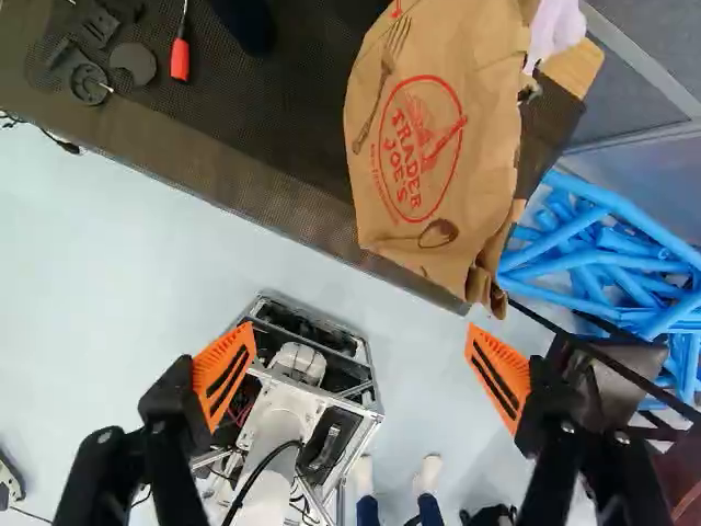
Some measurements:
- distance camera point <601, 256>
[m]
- Around 1.085 m
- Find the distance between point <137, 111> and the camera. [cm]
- Around 46.4 cm
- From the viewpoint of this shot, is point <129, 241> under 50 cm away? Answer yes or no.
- No
